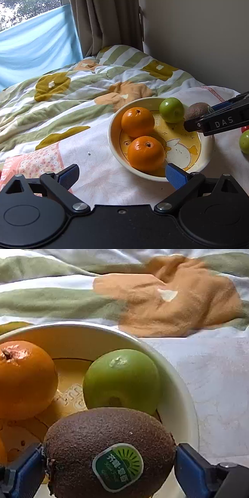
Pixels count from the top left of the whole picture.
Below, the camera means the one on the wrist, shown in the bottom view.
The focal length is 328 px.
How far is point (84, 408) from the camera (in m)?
0.248
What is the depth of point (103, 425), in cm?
12.5
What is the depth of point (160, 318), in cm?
56.3
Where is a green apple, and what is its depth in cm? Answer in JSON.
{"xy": [121, 381], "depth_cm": 20.8}
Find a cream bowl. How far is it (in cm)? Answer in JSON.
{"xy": [186, 405], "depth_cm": 21.1}
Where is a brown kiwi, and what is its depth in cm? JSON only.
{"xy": [109, 460], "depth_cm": 11.8}
